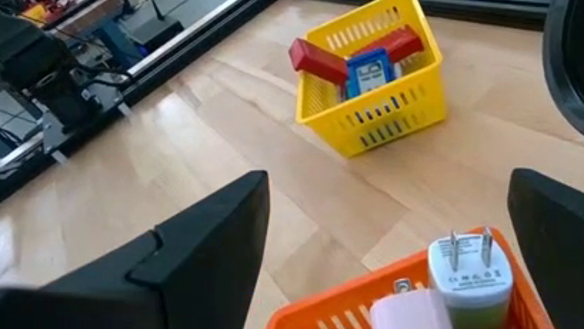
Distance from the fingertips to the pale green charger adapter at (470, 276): 3 in.
